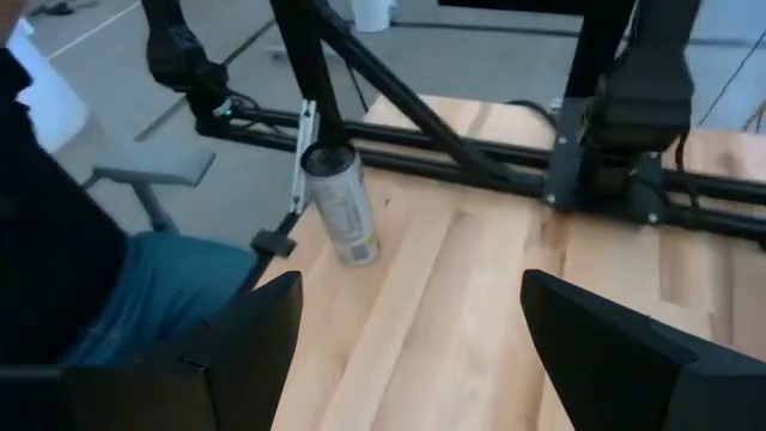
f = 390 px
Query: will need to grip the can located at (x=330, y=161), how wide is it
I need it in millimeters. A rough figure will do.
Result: Close to 50 millimeters.
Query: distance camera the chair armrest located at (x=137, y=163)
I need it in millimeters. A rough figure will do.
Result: Estimated at 684 millimeters.
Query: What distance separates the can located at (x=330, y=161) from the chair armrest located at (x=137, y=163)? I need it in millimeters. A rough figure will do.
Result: Best guess: 506 millimeters.
